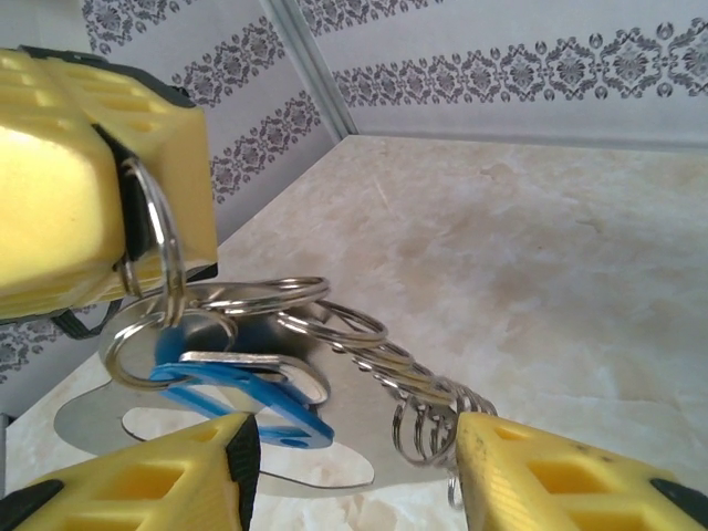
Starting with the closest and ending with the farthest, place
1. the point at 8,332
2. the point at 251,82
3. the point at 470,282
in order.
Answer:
the point at 470,282 → the point at 8,332 → the point at 251,82

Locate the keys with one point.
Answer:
(249,392)

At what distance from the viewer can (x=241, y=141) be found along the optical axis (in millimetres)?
749

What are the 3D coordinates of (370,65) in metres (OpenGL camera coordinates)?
(0.025, 0.328, -0.695)

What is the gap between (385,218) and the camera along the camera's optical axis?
1.817ft

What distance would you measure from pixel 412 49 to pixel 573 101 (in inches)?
9.33

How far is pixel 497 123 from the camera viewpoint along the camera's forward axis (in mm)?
591

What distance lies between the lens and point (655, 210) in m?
0.374

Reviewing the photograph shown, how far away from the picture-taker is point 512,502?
62 mm

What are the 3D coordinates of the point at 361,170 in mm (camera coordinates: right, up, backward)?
(11, 155, -681)

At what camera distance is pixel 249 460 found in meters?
0.089

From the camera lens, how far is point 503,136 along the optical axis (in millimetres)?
597

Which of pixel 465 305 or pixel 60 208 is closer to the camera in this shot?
pixel 60 208

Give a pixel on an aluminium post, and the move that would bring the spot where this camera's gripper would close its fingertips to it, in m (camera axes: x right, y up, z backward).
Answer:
(311, 66), offset (-0.077, 0.398, -0.680)

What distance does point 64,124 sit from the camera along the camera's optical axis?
0.063 metres

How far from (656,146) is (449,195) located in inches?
8.61

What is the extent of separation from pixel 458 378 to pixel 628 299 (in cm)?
14.2

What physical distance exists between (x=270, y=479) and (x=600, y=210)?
37.6 cm

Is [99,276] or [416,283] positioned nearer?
[99,276]

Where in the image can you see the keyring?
[167,260]
